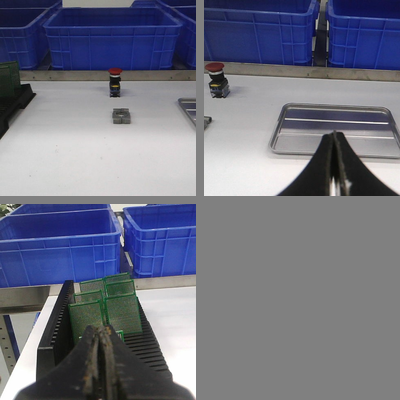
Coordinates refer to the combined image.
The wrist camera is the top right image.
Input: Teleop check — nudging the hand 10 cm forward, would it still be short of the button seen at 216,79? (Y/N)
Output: Y
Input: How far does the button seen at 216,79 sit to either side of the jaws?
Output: 26.1 cm to the left
